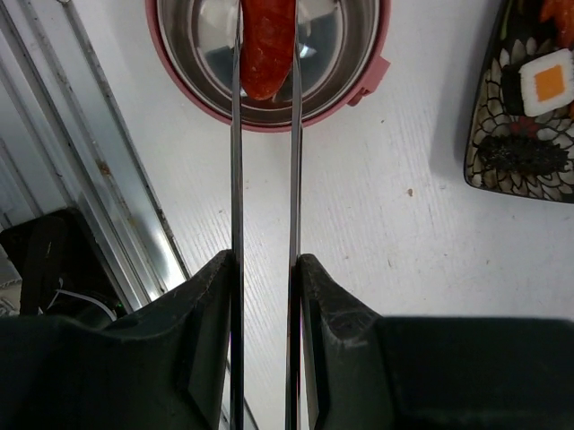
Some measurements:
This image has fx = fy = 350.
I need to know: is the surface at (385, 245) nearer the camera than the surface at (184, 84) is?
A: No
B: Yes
A: No
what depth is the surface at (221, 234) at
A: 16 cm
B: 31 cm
B: 31 cm
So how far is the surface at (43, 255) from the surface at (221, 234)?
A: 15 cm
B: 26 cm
A: 15 cm
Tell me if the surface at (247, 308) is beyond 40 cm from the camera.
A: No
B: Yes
A: No
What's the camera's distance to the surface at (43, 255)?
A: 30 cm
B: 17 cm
A: 30 cm
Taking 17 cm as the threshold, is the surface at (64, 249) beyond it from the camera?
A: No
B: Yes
B: Yes
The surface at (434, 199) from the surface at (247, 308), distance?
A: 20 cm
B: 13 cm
A: 20 cm
